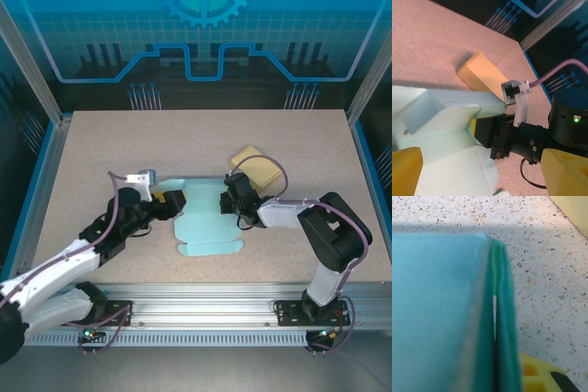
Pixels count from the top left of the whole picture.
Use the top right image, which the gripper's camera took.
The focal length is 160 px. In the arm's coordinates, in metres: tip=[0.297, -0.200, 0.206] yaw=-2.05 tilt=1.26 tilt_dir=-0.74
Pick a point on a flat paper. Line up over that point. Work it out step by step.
Flat paper: at (455, 171)
Where the gripper would land: (393, 195)
Offset right in the picture ≈ 0.087 m
Offset up in the picture ≈ 0.044 m
Picture right, in the arm's axes = (cos(yaw), sin(yaw)) = (cos(-2.05), sin(-2.05)) = (-0.461, -0.887)
Picture up, in the arm's axes = (-sin(yaw), cos(yaw)) = (0.887, -0.461)
Move = offset right · picture right + offset up · picture up = 0.087 · (-0.461, -0.887) + 0.044 · (0.887, -0.461) = (-0.001, -0.097) m
New position = tip + move = (0.297, -0.200) + (-0.001, -0.097) = (0.296, -0.297) m
Distance to move = √((-0.001)² + (-0.097)²) = 0.097 m
Lined up before the move (within 0.02 m)? 0.097 ≥ 0.02, so no
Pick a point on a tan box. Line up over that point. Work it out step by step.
Tan box: at (481, 75)
Where the gripper would land: (393, 195)
Offset right in the picture ≈ 0.112 m
Offset up in the picture ≈ 0.271 m
Picture right, in the arm's axes = (cos(yaw), sin(yaw)) = (cos(-2.05), sin(-2.05)) = (-0.461, -0.887)
Picture up, in the arm's axes = (-sin(yaw), cos(yaw)) = (0.887, -0.461)
Move = offset right · picture right + offset up · picture up = 0.112 · (-0.461, -0.887) + 0.271 · (0.887, -0.461) = (0.189, -0.224) m
New position = tip + move = (0.297, -0.200) + (0.189, -0.224) = (0.486, -0.424) m
Distance to move = √(0.189² + (-0.224)²) = 0.293 m
Lined up before the move (within 0.02 m)? 0.293 ≥ 0.02, so no
